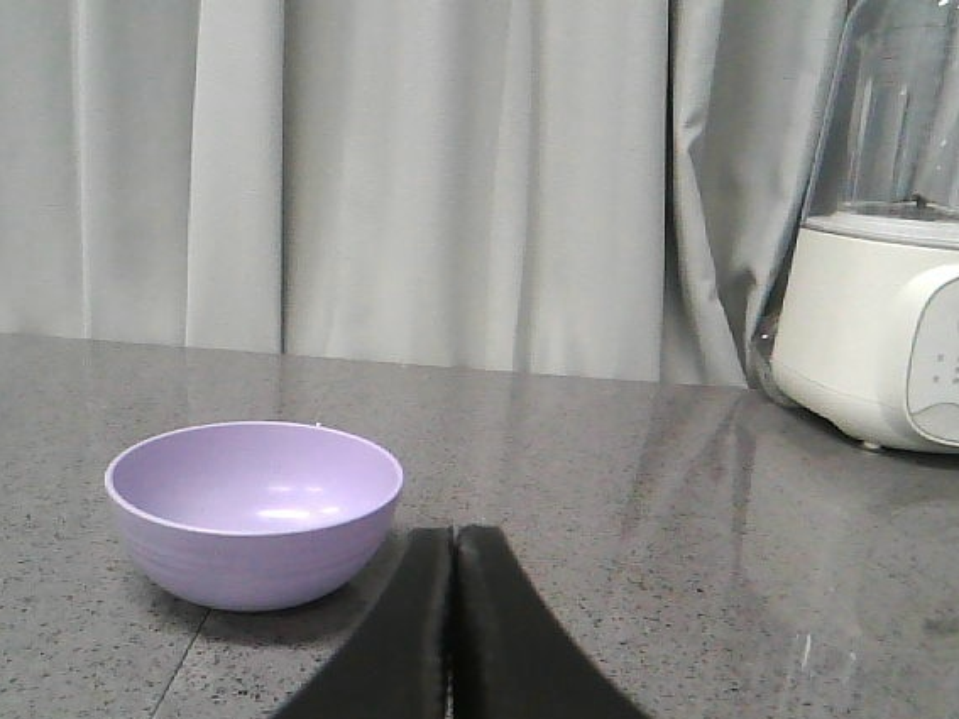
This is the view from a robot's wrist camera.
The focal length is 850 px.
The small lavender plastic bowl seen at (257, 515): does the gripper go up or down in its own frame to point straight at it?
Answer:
down
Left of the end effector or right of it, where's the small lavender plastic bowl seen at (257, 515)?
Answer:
left
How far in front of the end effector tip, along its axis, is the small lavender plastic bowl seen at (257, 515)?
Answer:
28.8 cm
